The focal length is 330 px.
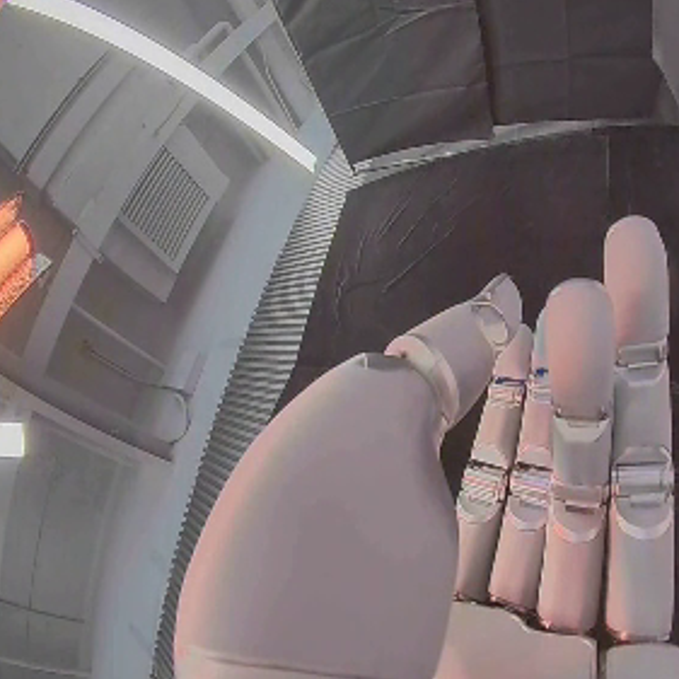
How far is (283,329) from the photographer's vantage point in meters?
1.437

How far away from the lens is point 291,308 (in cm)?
146.7

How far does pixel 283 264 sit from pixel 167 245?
0.778 metres

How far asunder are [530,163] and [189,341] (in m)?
1.876

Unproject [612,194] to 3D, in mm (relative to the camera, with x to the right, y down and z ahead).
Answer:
(814, -413, 764)

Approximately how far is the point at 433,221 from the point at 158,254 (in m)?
1.553

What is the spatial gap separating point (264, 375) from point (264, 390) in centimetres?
5.8

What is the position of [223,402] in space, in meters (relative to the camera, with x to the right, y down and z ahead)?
(-0.571, 0.226, 1.569)

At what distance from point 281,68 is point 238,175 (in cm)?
98.4

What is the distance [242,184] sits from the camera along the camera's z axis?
219.7 cm

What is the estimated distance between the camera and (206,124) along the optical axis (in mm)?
2006

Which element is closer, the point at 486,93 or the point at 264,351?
the point at 486,93

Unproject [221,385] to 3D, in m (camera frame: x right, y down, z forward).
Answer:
(-0.606, 0.168, 1.643)

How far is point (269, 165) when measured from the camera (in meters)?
2.281

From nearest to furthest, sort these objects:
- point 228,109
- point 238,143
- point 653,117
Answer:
point 653,117 < point 228,109 < point 238,143

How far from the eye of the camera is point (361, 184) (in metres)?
1.525

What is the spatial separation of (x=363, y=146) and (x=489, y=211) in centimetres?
60.5

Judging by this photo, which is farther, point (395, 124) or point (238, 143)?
point (238, 143)

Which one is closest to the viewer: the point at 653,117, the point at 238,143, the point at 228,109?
the point at 653,117

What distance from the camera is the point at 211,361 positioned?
1780 mm

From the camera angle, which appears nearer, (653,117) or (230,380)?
(653,117)

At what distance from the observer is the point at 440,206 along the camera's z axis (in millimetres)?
1143

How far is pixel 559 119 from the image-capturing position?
98.0 centimetres
